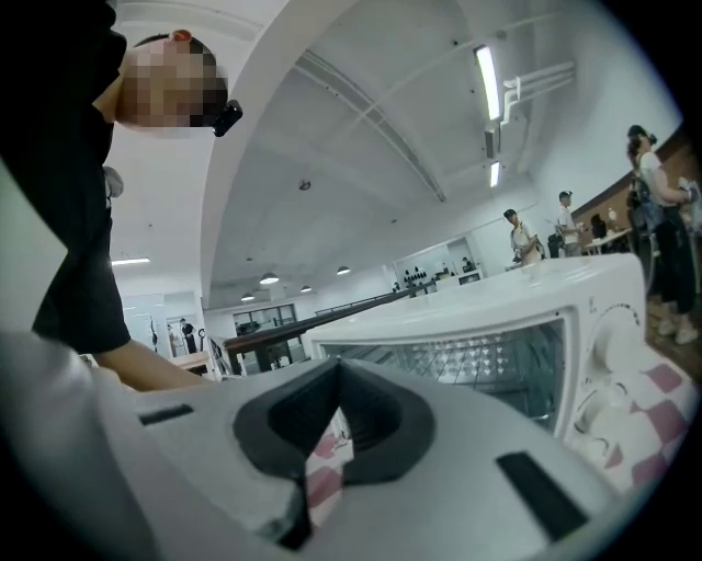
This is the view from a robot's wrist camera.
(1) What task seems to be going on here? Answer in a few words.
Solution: Using a gripper near a toaster oven
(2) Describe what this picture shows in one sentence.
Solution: A fisheye view past a gripper's dark jaws shows a white countertop oven on a pink and white checked surface, with a person in black close by and other people in the large white room behind.
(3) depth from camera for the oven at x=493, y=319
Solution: 0.11 metres.
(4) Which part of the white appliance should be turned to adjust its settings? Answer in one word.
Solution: Knob
